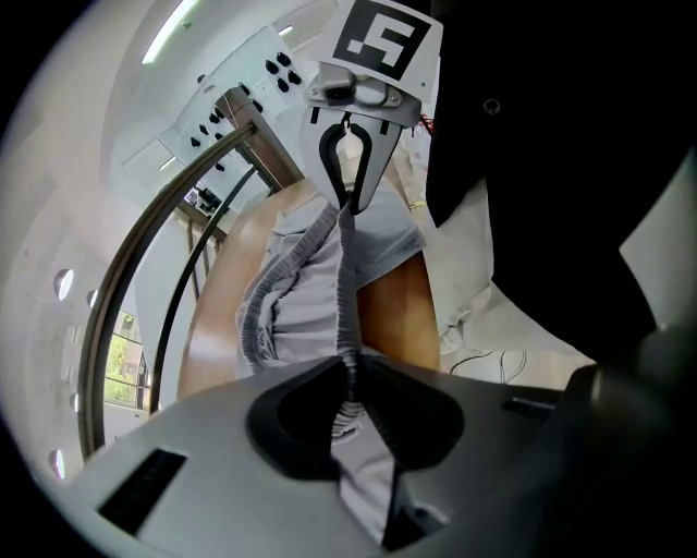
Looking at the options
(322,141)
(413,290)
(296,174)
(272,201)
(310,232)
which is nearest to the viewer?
(322,141)

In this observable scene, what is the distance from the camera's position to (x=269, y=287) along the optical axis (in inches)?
9.72

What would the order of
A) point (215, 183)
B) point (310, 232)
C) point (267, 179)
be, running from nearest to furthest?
point (310, 232)
point (267, 179)
point (215, 183)

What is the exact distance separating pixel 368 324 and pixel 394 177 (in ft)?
0.943

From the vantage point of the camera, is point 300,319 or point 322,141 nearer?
point 322,141

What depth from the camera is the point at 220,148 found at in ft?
1.777

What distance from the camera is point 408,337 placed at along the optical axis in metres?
0.159

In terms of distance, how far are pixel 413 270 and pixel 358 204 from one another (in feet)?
0.331

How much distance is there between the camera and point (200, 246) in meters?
0.505

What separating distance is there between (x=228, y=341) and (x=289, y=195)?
0.421m

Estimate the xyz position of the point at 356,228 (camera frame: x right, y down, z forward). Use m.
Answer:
(0.012, -0.079, 0.250)

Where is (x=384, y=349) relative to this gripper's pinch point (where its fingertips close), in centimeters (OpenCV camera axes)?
(3.0, 2.1, 5.3)

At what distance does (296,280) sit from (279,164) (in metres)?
1.190

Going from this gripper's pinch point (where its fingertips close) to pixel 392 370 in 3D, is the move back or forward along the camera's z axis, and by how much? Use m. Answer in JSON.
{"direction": "back", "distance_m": 0.030}

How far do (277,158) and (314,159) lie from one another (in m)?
1.192

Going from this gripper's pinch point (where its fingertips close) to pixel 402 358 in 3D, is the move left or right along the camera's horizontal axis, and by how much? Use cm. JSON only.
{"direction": "right", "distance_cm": 4.6}

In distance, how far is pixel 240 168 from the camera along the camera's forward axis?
280.6 centimetres

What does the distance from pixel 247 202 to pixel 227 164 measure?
3.290 ft

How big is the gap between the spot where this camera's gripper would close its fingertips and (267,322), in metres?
0.163

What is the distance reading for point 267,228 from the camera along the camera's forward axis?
1.319 ft

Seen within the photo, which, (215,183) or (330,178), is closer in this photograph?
(330,178)

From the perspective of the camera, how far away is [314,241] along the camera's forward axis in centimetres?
24.7

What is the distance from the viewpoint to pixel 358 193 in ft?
0.545

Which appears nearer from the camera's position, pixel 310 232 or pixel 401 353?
pixel 401 353

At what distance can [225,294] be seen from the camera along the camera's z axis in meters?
0.343

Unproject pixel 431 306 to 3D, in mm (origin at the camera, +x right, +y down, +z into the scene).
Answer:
(89, 30, 164)

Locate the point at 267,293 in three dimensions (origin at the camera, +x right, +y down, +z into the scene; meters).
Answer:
(-0.130, 0.024, 0.244)
